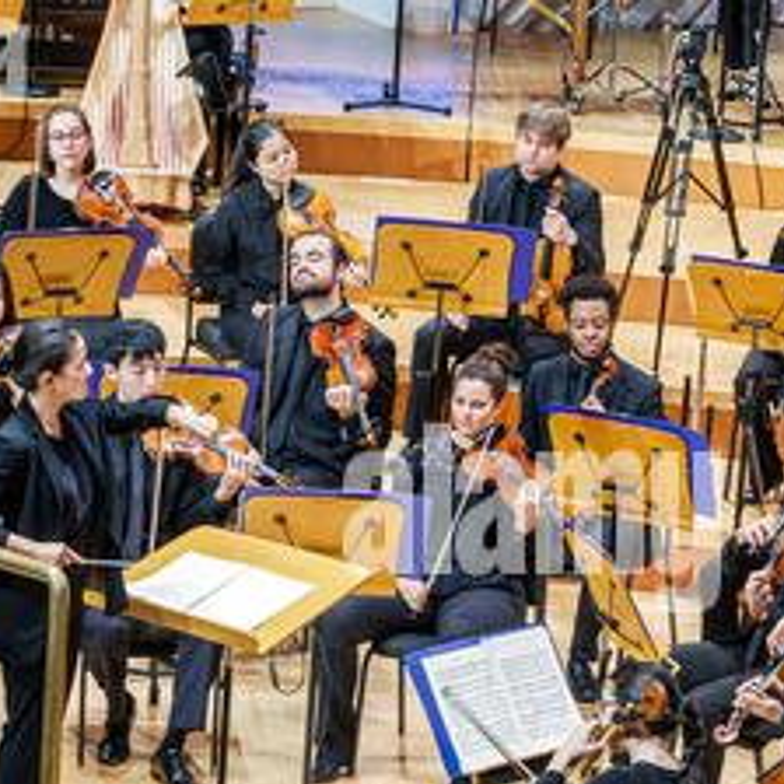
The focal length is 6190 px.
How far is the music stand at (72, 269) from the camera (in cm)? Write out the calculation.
Opposite edges: (0, 258), (147, 255)
Actual span ~ 39.3 cm
Span in pixels = sqrt((147 - 0)**2 + (258 - 255)**2) = 147 px
Distance from the camera = focal length * actual span / span in pixels = 6190 * 39.3 / 147 = 1654.9 cm
